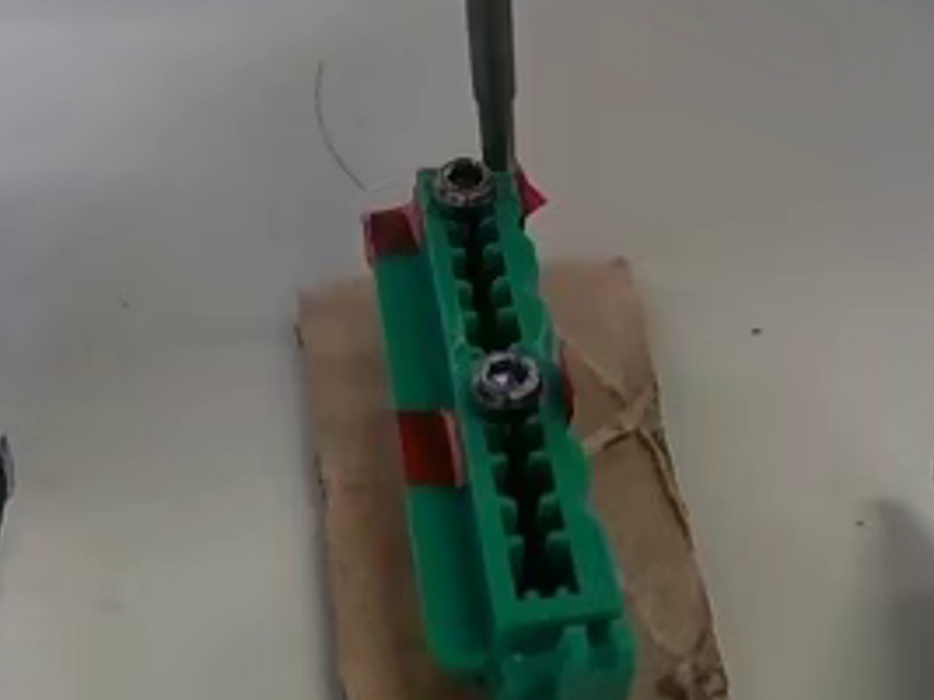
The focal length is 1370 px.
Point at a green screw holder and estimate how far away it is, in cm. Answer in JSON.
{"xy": [522, 603], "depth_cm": 8.9}
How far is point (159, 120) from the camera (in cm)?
14.4
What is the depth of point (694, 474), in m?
0.11
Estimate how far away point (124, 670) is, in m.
0.10
